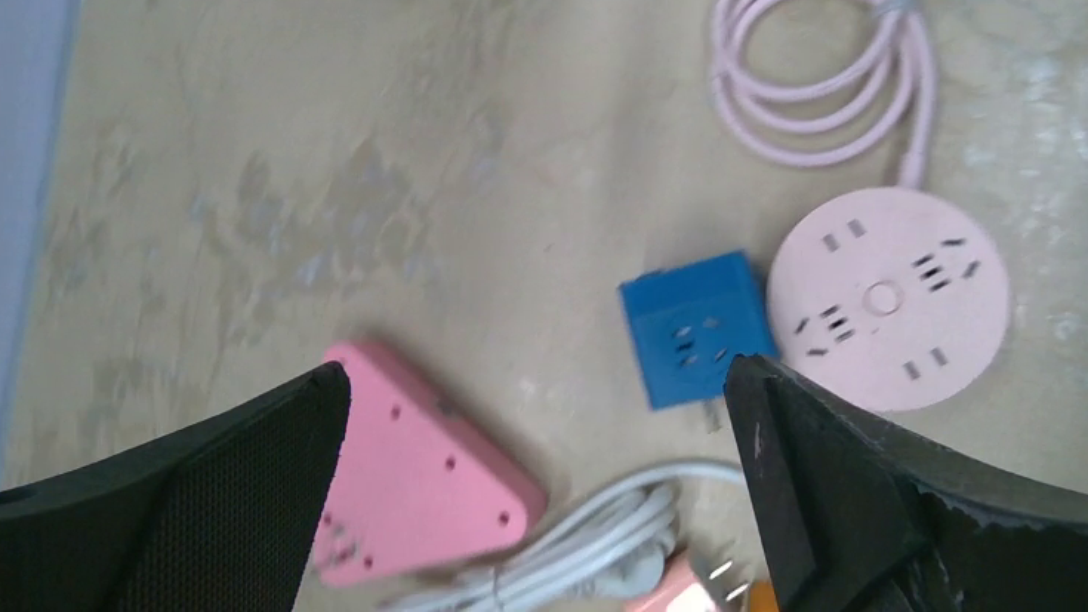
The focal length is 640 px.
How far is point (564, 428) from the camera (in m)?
0.352
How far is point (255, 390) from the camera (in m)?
0.411
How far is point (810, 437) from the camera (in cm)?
11.1
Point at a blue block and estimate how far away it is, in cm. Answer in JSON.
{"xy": [692, 307], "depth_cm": 27.6}
